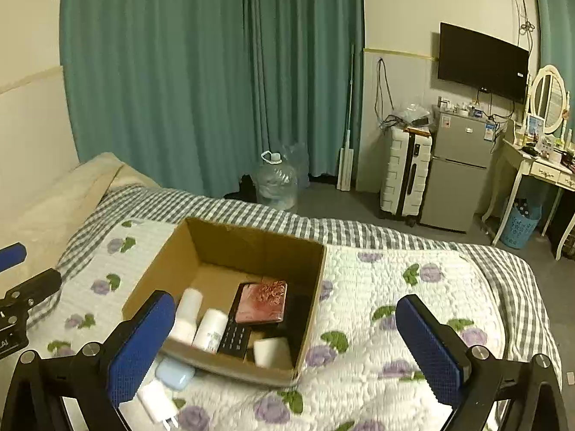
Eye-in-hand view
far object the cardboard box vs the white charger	The cardboard box
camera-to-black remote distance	14 in
